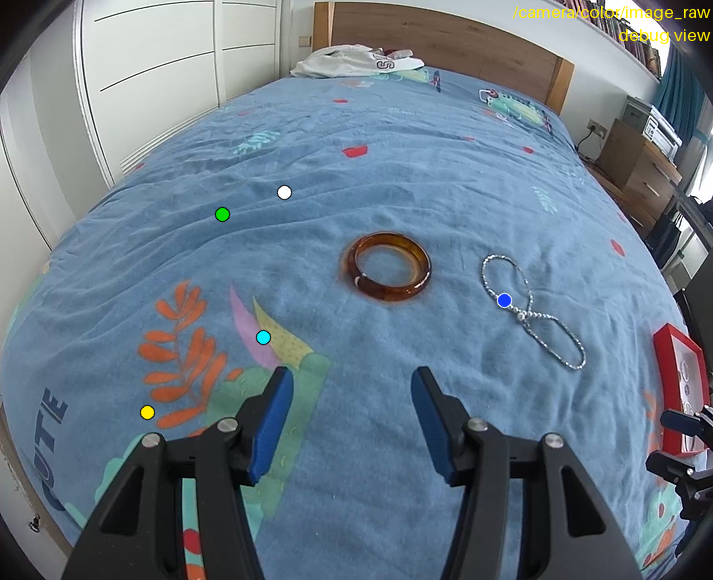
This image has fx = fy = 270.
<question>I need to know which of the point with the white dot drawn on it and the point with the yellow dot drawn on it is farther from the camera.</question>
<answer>The farther one is the point with the white dot drawn on it.</answer>
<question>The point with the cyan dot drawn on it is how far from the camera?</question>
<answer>Approximately 0.202m.</answer>
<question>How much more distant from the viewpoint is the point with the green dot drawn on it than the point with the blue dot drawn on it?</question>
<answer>0.043m farther.</answer>
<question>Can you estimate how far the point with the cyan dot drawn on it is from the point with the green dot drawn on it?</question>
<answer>~0.165m</answer>
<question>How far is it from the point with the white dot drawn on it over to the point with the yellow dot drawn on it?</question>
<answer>Around 0.270m.</answer>
